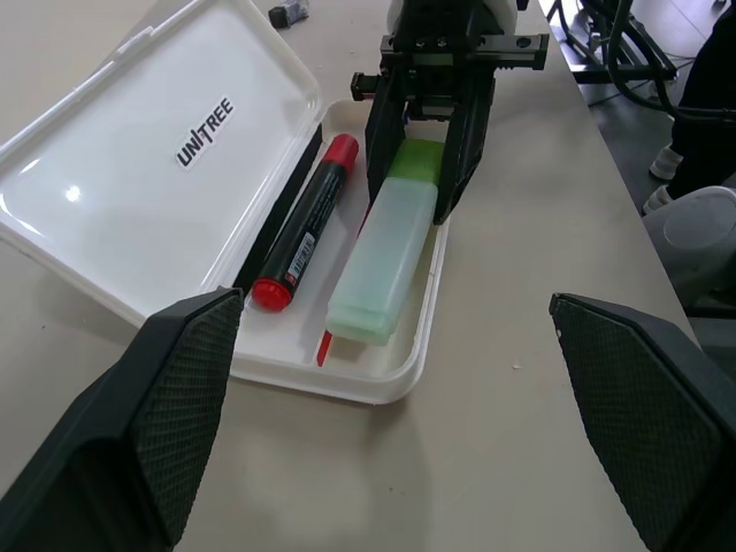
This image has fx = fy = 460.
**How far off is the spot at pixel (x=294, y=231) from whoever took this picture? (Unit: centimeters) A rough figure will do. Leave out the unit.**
21

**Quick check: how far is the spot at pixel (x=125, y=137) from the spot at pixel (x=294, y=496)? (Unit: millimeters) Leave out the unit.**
147

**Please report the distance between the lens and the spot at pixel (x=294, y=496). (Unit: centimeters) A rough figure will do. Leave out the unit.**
15

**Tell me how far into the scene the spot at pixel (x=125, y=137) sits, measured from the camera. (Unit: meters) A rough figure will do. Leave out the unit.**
0.17

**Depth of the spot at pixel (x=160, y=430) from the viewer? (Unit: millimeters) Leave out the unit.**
62

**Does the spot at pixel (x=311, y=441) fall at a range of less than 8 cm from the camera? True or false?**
False.

